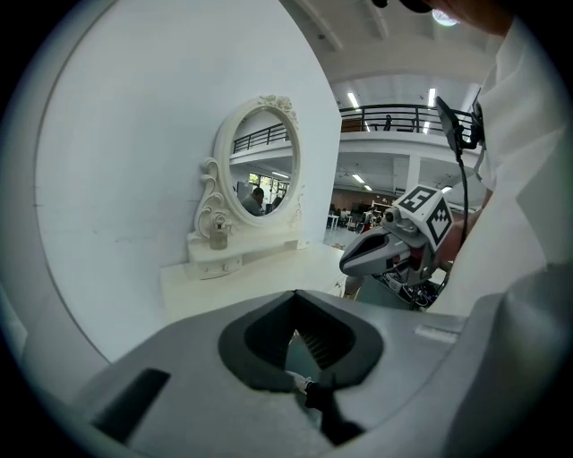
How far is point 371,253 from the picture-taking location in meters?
0.191

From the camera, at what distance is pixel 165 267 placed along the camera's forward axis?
1.354ft

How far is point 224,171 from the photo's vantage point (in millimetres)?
457

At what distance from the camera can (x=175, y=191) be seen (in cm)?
39.9

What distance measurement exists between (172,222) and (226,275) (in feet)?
0.936

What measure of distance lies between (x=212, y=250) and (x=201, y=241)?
0.067 meters

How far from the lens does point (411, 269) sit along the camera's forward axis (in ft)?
0.577

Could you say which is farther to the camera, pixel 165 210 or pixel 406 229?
pixel 165 210

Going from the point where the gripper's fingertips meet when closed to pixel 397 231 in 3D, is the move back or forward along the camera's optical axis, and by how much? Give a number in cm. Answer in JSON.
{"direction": "forward", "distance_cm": 8.2}

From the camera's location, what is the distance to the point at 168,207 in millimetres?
392

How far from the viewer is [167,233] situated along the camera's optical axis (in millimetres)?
407

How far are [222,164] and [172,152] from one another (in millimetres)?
190

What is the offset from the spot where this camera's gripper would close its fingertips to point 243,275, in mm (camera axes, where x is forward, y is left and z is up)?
(356, 170, -115)

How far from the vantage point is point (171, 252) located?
16.80 inches

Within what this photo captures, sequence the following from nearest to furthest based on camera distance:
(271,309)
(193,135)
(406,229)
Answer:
(271,309) < (406,229) < (193,135)

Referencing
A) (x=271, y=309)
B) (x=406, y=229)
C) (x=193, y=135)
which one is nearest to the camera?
(x=271, y=309)

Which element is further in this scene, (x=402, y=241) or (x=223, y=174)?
(x=223, y=174)

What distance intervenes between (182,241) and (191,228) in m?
0.064

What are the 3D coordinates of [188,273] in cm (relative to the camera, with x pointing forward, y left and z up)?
(41.3, 35.9, -16.1)

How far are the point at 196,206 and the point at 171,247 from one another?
0.189m

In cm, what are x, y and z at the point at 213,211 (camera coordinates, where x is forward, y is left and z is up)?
(48.6, 28.8, 6.8)

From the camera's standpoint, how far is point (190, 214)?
0.453 metres

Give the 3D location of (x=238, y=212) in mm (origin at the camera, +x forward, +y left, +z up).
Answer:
(538, 202, 69)

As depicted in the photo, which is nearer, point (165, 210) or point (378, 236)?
point (378, 236)

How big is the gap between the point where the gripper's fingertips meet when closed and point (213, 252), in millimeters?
423

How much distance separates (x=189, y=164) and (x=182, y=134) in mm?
115

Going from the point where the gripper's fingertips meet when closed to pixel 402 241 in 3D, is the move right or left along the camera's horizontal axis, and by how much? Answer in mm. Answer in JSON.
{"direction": "right", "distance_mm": 174}
